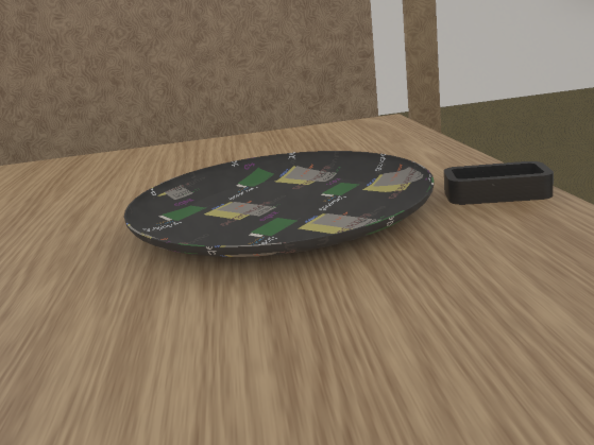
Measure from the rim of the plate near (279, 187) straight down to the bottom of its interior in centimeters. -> 1.6
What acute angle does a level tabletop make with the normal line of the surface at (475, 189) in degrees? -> 0
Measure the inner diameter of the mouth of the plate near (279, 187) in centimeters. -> 22.4
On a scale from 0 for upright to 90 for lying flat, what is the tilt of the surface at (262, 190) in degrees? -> 90
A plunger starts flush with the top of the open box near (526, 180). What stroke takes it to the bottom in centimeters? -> 1.2
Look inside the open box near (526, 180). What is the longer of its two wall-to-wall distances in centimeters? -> 6.1
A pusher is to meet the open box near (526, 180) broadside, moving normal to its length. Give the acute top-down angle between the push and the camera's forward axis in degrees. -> 6
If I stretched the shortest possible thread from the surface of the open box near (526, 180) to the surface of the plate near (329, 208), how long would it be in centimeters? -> 1.0
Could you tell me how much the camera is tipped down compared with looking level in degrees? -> 20
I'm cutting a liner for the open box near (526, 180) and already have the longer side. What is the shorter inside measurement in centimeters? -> 2.9
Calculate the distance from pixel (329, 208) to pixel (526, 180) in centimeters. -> 13.9
